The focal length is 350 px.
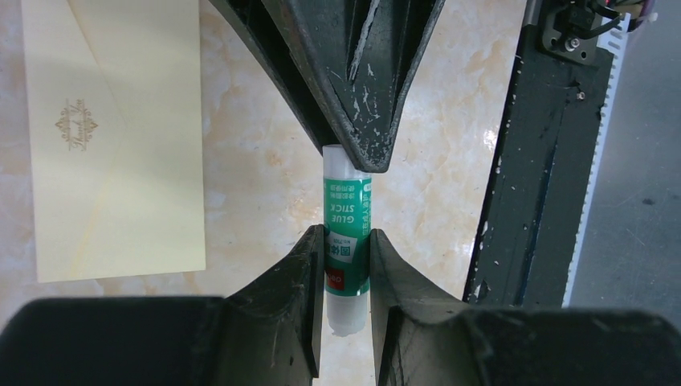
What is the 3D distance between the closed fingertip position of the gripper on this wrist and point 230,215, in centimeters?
15.7

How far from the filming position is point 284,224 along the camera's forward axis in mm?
289

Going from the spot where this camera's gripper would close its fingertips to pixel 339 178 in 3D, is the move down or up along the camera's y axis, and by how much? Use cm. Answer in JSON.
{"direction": "up", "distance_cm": 2.5}

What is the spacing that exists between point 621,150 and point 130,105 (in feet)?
1.595

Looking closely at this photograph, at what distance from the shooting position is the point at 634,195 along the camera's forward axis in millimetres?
395

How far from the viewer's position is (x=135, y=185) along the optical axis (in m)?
0.255

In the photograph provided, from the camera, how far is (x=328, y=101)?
0.355 feet

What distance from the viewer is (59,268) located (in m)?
0.245

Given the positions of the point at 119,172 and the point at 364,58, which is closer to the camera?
the point at 364,58

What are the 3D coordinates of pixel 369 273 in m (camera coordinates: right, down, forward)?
(0.009, 0.033, 0.143)

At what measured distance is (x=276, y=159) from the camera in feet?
0.933

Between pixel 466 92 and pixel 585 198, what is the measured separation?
18.2cm

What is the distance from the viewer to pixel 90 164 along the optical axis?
9.71 inches

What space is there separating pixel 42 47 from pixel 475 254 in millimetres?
388

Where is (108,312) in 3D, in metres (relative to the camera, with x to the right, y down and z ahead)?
(-0.023, 0.011, 0.033)

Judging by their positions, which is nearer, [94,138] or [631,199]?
[94,138]

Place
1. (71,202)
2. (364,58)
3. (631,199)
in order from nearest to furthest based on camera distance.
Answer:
(364,58) < (71,202) < (631,199)

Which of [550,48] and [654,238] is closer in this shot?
[550,48]

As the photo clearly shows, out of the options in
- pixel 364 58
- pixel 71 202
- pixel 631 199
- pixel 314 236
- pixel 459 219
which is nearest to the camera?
pixel 364 58

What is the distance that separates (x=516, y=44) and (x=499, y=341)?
0.387m

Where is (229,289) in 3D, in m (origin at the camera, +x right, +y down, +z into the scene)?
(-0.095, 0.078, 0.280)

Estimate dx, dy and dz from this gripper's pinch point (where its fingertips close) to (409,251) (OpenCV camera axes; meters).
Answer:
(0.059, 0.035, 0.174)

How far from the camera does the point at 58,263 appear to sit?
0.803 feet

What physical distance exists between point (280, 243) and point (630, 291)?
409 mm

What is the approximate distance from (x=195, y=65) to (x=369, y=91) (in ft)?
0.672

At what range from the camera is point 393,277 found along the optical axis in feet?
0.299

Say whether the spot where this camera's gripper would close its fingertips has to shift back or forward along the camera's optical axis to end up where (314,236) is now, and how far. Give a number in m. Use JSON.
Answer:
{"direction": "back", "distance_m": 0.020}
